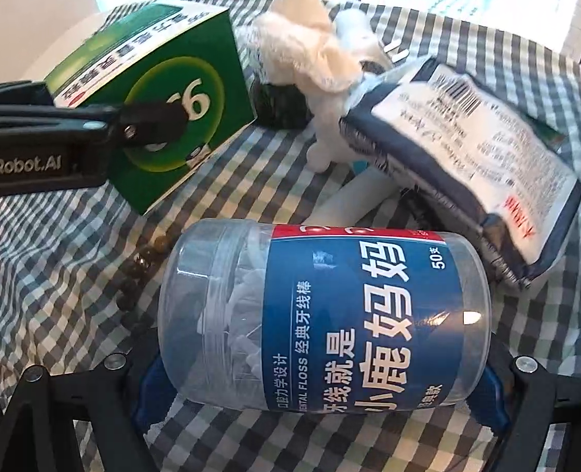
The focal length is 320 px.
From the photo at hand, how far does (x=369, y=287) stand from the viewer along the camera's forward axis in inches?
2.87

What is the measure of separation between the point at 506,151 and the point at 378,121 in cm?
6.0

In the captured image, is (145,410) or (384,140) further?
(384,140)

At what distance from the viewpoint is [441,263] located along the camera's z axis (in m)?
0.076

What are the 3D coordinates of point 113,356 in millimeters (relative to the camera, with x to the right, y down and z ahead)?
(-51, 35, 78)

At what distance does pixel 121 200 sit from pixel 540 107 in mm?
346

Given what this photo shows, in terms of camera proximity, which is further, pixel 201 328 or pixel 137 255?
pixel 137 255

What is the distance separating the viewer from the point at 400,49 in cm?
24.4

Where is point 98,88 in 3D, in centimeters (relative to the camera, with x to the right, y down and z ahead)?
(-7.8, -5.6, 10.2)

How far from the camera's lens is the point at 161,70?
0.118 meters

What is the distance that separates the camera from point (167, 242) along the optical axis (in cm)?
19.6

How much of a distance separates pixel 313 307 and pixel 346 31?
0.790 ft

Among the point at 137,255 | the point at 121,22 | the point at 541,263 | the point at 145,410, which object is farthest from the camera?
the point at 137,255

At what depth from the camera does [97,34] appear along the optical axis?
0.423 feet

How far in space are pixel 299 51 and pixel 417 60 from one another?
64 mm

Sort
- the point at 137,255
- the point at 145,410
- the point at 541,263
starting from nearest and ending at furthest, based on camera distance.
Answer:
the point at 145,410, the point at 541,263, the point at 137,255

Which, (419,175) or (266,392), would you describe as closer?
(266,392)

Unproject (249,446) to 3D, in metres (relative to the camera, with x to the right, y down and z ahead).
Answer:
(-0.022, 0.101, 0.129)

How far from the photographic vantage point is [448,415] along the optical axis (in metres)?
0.116

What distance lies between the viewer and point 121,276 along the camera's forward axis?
191 millimetres

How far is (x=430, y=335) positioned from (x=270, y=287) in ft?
0.131

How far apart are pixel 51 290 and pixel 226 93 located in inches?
7.60

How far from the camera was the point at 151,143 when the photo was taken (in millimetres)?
134
